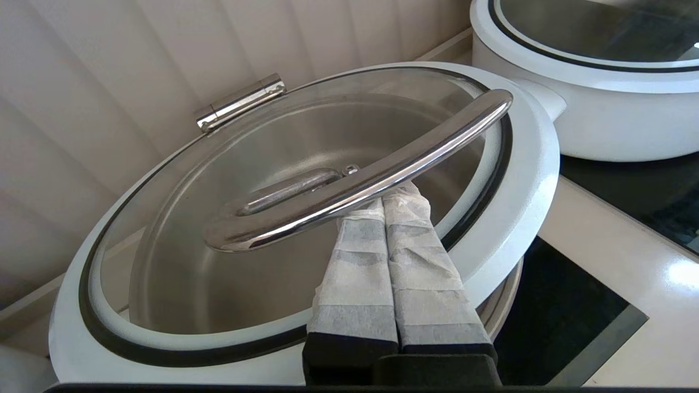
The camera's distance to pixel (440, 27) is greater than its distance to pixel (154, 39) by 0.206m.
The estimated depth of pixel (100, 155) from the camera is 0.414m.
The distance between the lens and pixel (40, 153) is 0.381m.
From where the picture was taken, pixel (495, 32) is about 0.396m away.
